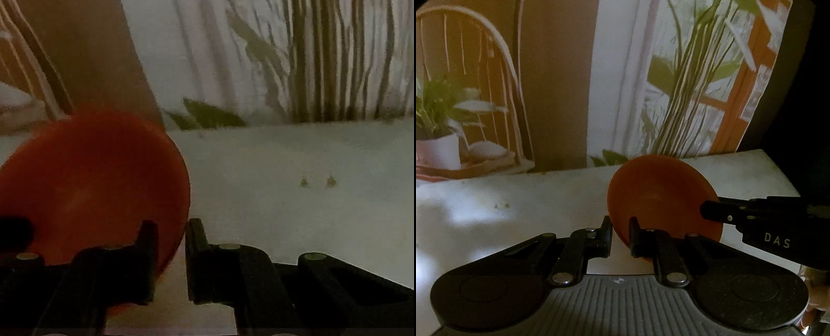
In this photo, of pixel (195, 9) and the pale flowered cloth seen at (399, 190), the more distant one is pixel (195, 9).
The distance between the lens and pixel (132, 5) is 0.317 m.
Pixel (17, 56) sits 0.384 m from the camera.
From the lens, pixel (230, 178) is about 0.291 m away.
